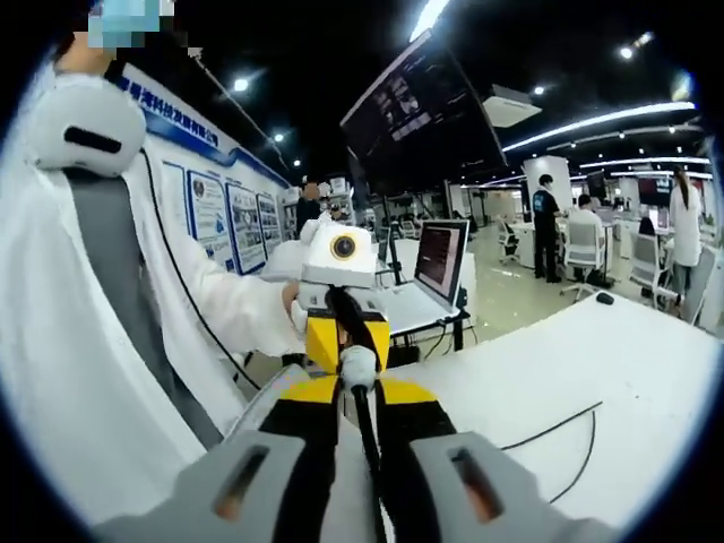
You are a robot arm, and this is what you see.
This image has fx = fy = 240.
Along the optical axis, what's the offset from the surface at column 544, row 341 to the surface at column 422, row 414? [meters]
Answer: -0.486 m
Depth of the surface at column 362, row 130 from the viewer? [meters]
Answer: 0.740 m
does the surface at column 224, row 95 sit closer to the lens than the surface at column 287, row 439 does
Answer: no
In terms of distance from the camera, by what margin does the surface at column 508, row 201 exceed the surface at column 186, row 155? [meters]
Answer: 3.230 m
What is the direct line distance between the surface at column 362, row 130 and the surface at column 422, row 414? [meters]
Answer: 0.868 m
